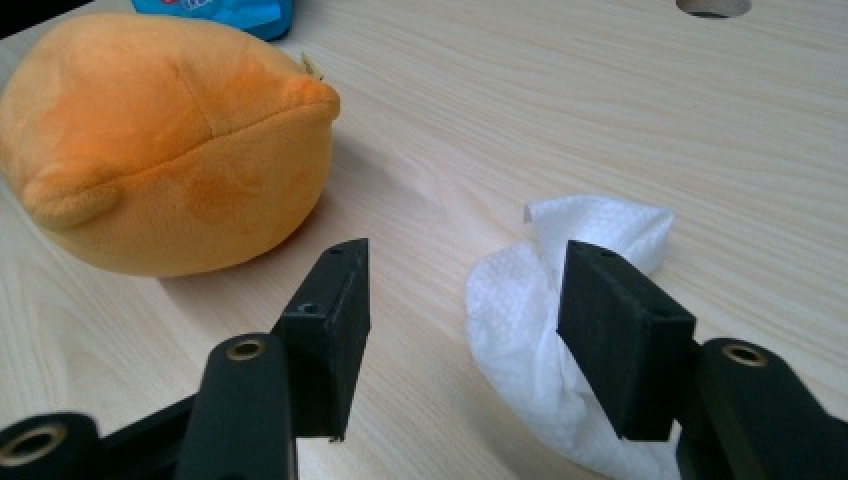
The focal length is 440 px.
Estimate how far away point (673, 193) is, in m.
0.214
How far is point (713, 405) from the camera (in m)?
0.061
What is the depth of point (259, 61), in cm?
16.8
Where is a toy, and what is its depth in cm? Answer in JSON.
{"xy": [167, 119], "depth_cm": 14.8}
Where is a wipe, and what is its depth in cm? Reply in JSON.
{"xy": [519, 351], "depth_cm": 15.8}
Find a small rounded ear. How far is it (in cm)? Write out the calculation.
Location: (67, 199)
Opposite edges: (28, 212), (97, 180)
Apparent span = sqrt((97 - 28)**2 + (212 - 180)**2) = 76 px
True span ~ 2.4 cm
Depth = focal length * true span / apparent span = 440 * 2.4 / 76 = 13.9 cm
